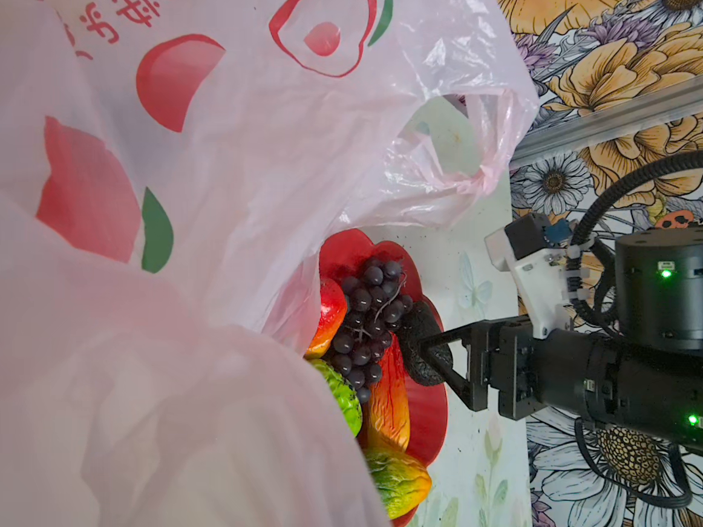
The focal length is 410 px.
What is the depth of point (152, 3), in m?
0.221
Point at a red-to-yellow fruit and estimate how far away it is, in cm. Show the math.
Pixel: (331, 290)
Edges: (321, 356), (337, 282)
Apparent span = √((337 - 321)² + (356 - 282)²) = 76 px
Physical span ≈ 5.9 cm
Distance from the camera = focal length · physical span / apparent span = 410 · 5.9 / 76 = 31.8 cm
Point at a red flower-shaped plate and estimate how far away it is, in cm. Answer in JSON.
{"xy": [348, 247], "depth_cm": 38.5}
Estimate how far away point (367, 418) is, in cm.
38.3
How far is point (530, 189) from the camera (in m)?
0.843
